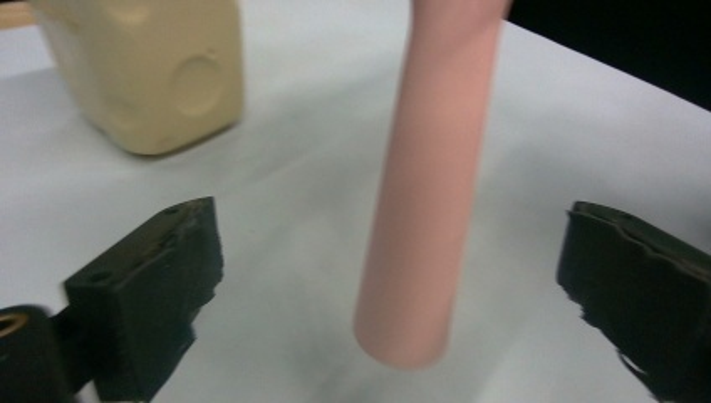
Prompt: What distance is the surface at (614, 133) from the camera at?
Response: Approximately 326 mm.

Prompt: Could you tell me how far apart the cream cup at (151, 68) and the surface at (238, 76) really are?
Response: Approximately 55 mm.

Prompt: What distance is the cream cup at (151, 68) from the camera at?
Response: Approximately 171 mm.

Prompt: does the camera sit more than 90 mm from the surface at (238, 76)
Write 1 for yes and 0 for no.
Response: 1

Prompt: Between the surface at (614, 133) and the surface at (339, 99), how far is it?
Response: Approximately 250 mm.

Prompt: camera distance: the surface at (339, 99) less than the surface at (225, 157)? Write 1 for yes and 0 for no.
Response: 0

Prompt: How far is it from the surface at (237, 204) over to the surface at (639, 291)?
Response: Approximately 180 mm.

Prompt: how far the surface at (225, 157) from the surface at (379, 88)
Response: Approximately 149 mm.

